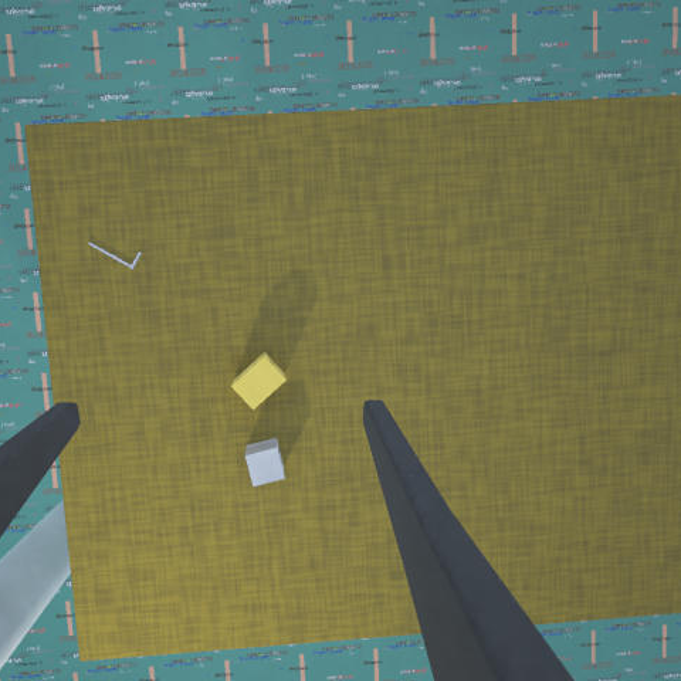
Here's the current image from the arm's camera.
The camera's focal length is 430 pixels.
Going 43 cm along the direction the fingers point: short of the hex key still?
no
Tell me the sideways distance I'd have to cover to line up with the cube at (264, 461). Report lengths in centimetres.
0.5 cm right, roughly.
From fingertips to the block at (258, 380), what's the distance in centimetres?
22.0 cm in a straight line.
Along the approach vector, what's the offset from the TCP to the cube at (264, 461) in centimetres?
Still 19.0 cm.
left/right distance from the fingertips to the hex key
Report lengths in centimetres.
Maybe 12.8 cm left.
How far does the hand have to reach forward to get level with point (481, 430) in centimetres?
Point (481, 430) is 23.1 cm ahead.
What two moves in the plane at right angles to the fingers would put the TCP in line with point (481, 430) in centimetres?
About 21.3 cm right and 14.9 cm down.
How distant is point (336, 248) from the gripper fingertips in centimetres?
It measures 28.0 cm.
